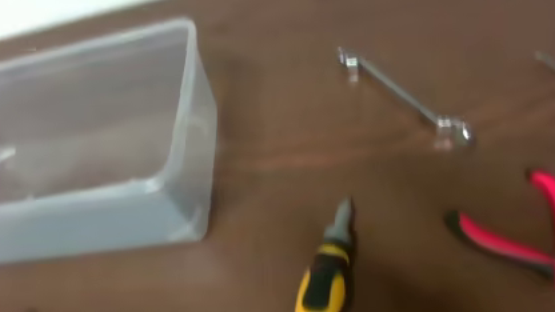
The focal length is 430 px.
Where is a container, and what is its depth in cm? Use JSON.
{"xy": [40, 159], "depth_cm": 48.8}
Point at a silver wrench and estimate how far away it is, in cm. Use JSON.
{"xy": [455, 138], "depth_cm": 35.5}
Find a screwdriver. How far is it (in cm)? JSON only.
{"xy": [324, 284], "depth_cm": 28.6}
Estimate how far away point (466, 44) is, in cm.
41.0
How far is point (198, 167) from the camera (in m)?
0.346
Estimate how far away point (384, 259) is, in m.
0.314
